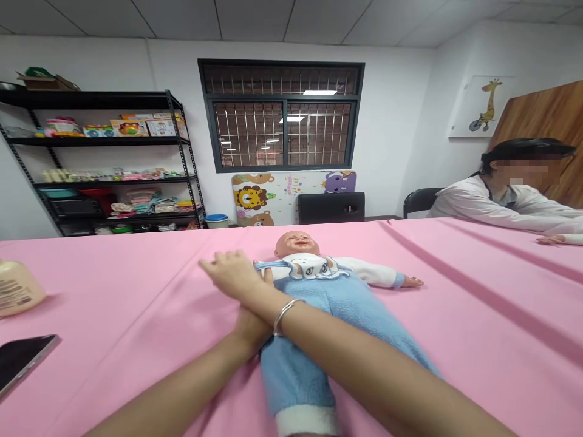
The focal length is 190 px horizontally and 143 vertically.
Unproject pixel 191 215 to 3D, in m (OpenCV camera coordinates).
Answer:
(-1.156, -0.050, 2.121)

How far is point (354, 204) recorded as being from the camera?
9.254 ft

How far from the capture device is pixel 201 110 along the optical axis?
1.862 meters

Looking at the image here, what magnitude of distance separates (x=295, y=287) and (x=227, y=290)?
0.117m

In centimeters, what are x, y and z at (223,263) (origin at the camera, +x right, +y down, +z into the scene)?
(-11.4, 10.0, 31.5)

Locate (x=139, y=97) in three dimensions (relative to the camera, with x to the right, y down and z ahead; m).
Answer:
(-1.357, -1.438, 1.581)

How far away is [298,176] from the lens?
2379 mm

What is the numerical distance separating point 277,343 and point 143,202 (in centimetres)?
258.1

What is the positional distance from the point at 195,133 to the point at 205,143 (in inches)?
5.97

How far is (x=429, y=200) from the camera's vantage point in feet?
4.549

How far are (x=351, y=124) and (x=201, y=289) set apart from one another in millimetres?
2719

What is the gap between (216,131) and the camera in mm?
2014

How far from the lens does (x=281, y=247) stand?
496 mm

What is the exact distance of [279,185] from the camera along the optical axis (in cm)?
231.8

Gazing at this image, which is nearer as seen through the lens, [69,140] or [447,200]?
[447,200]

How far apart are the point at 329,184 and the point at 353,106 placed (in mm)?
1159

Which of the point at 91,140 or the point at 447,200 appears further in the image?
the point at 91,140

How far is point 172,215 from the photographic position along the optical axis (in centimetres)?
220.8

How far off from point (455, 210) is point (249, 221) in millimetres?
1842

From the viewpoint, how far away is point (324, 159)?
2619mm
